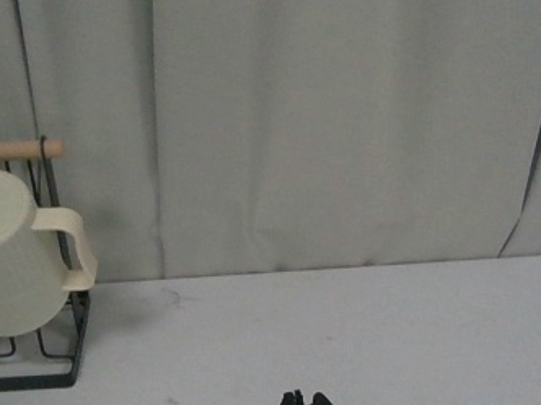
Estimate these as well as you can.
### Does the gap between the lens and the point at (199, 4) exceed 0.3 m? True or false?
true

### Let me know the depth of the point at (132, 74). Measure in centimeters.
49.9 cm

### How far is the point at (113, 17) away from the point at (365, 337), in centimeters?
32.3 cm

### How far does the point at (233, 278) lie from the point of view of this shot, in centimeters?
62.4 cm

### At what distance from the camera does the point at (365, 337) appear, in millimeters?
546 mm

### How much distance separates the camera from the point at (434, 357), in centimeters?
52.5 cm

